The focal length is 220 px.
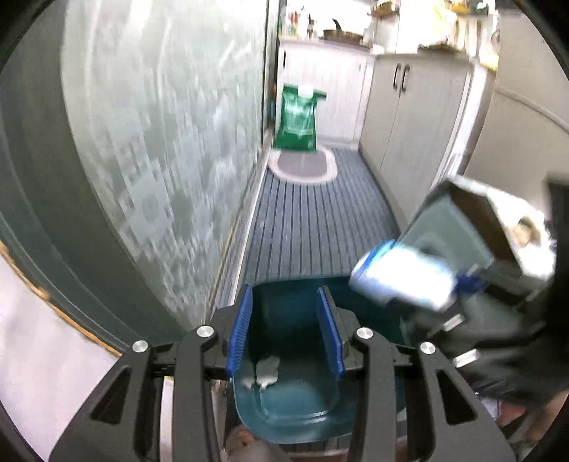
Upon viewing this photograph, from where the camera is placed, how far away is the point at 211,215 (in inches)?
15.58

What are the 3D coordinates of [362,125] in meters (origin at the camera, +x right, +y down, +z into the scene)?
(0.540, -0.739, 1.272)

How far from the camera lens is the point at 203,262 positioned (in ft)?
1.215

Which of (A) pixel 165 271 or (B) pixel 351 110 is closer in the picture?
(A) pixel 165 271

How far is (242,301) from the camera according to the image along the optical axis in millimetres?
103

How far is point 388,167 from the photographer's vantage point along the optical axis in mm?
938

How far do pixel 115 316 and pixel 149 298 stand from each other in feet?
0.221

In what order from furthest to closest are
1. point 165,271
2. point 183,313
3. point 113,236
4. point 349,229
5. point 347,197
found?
point 347,197 → point 349,229 → point 183,313 → point 165,271 → point 113,236

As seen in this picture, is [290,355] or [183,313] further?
[290,355]

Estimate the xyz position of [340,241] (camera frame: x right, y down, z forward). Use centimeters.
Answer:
(20.9, 2.2, 76.8)

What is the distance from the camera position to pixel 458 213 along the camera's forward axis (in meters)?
0.214

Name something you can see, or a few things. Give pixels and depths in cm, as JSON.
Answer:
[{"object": "green sack", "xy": [297, 120], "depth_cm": 117.9}, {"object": "cabinets", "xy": [408, 117], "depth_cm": 70.3}, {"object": "bin", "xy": [298, 419], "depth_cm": 35.5}, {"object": "striped floor mat", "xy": [313, 227], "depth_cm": 81.0}, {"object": "crumpled tissue", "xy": [267, 370], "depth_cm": 42.9}, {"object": "pack", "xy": [405, 279], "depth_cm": 12.9}]

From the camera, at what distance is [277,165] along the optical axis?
1.124 m

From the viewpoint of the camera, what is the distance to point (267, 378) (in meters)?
0.414

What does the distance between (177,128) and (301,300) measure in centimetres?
30.8

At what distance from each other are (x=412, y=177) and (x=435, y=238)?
602 mm

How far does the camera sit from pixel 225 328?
3.24 inches

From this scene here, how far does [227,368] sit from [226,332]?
0.018 meters
